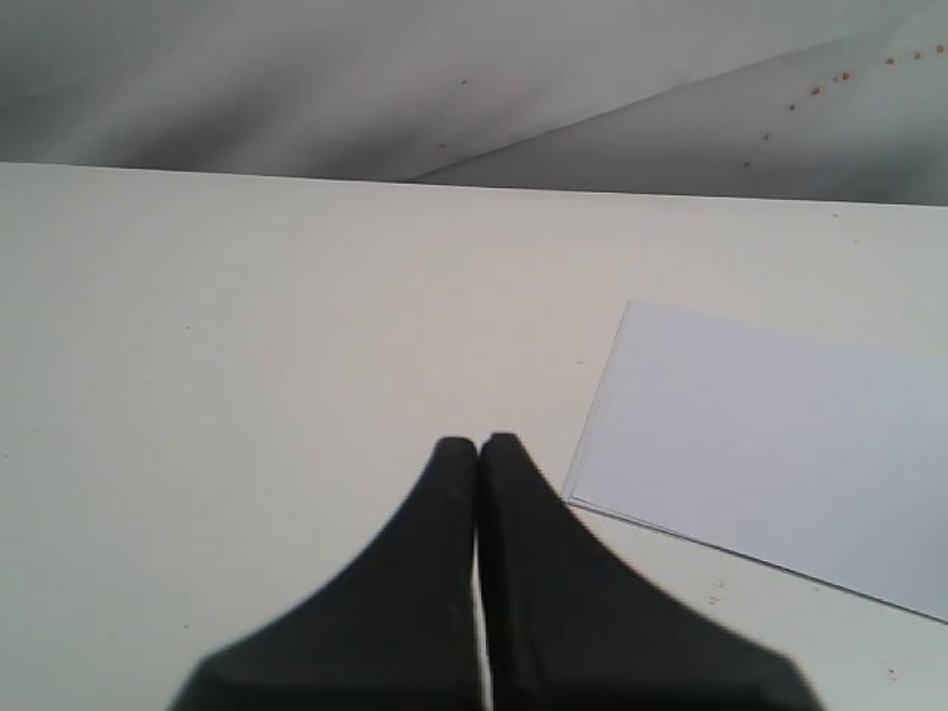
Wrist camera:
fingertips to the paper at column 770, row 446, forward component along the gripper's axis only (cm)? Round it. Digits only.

27

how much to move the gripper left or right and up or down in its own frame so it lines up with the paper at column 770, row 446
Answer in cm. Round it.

17 right / 14 down

